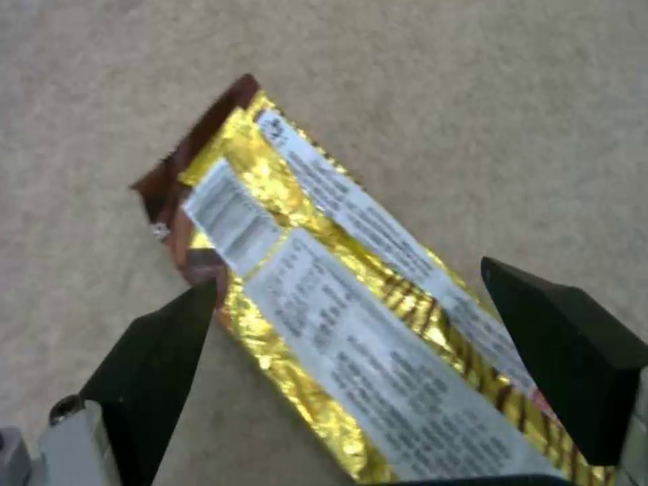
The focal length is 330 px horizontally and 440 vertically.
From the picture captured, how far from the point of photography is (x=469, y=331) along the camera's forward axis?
4.70 inches

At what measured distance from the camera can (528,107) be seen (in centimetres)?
16.1

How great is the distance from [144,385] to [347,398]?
6.2 cm

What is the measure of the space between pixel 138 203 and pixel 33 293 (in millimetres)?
48

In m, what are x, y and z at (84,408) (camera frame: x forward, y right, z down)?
(0.069, -0.050, 0.026)

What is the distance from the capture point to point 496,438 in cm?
10.4

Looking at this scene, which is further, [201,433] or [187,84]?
[187,84]

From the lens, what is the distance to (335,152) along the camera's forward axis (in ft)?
0.509

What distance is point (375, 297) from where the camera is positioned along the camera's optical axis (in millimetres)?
121

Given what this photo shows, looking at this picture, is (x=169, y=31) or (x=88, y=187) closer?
(x=88, y=187)

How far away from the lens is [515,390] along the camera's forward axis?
110 millimetres

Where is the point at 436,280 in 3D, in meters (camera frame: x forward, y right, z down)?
(0.127, 0.043, 0.012)

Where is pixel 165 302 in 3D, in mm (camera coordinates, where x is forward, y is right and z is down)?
(133, -63, 19)

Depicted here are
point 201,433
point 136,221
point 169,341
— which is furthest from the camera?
point 136,221

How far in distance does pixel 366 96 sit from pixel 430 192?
0.166 ft

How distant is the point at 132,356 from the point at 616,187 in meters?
0.188

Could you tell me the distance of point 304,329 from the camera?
119 millimetres

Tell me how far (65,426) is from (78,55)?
0.603ft

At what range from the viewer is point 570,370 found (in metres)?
0.082

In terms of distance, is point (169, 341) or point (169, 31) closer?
point (169, 341)

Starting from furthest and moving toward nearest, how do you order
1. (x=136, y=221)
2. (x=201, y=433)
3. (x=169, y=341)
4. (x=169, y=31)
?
(x=169, y=31)
(x=136, y=221)
(x=201, y=433)
(x=169, y=341)

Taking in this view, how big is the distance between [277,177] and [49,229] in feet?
0.340

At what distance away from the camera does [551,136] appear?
154mm
